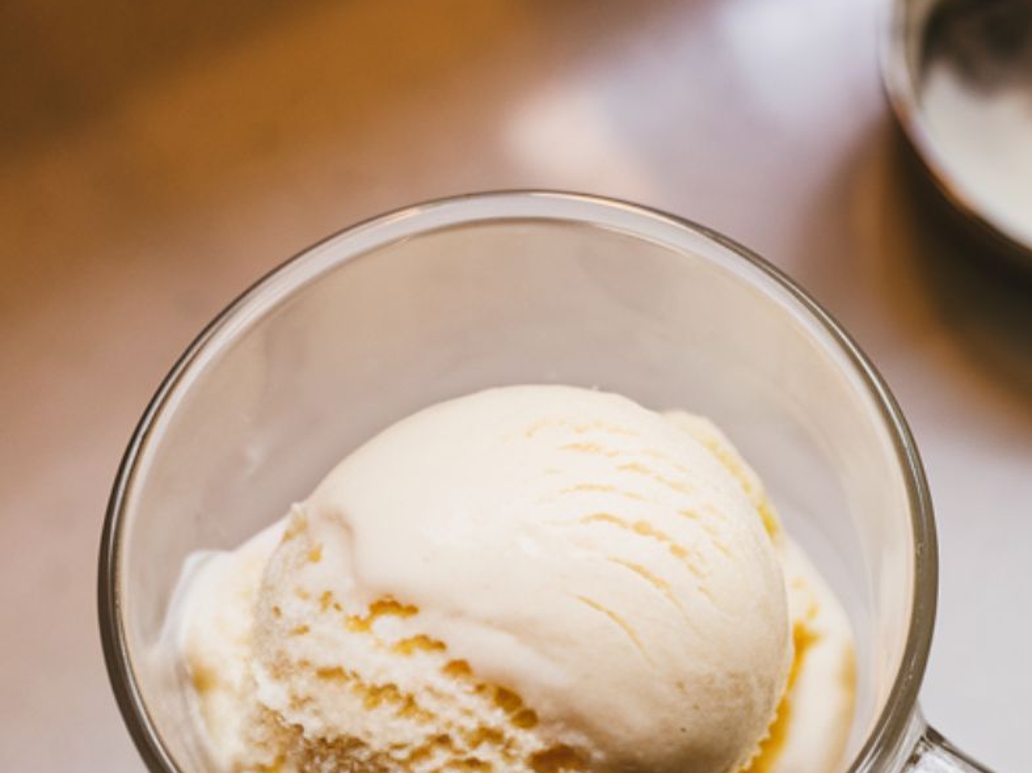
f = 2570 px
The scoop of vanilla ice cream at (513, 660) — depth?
24.9 cm, roughly.
